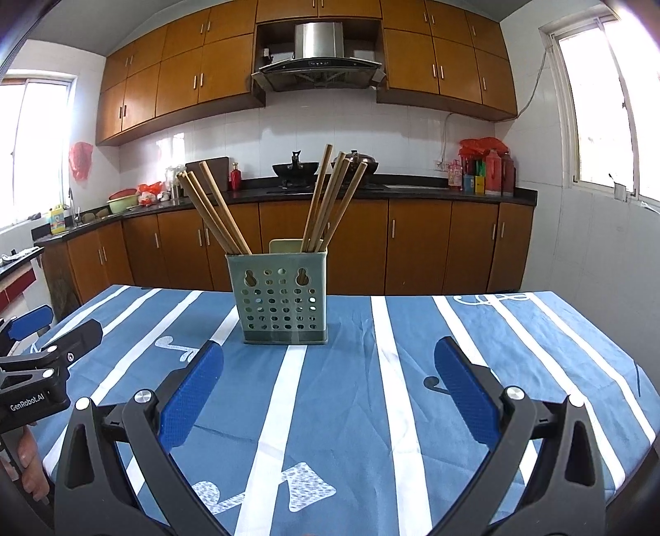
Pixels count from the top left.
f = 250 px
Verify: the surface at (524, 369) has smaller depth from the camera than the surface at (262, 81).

yep

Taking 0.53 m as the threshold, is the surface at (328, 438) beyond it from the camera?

nope

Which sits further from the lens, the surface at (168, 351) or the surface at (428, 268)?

the surface at (428, 268)

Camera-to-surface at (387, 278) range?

1.59 m

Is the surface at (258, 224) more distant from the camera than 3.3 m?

nope

